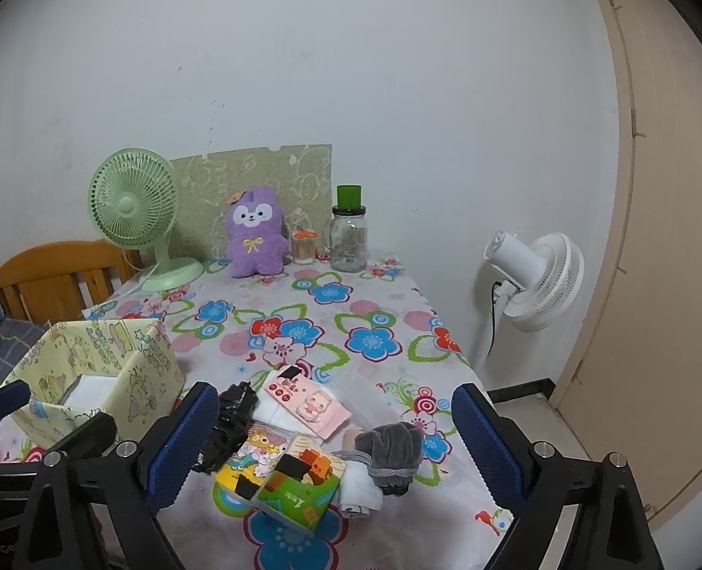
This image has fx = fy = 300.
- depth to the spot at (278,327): 459 millimeters
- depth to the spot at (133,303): 525 millimeters
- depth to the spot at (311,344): 425 millimeters
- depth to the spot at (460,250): 842 millimeters
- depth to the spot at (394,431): 222 millimeters
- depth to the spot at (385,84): 629 millimeters
